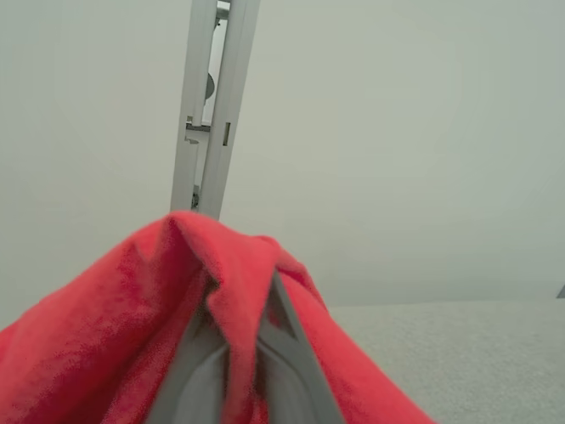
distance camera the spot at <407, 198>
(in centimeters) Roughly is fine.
~77 centimeters
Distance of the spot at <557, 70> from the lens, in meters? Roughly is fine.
~0.74 meters
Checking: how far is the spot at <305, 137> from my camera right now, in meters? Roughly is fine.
~0.68 meters
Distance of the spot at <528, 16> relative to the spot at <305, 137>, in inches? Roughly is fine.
~14 inches
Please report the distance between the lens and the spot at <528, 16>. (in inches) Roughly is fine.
~27 inches
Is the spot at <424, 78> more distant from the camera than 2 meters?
No
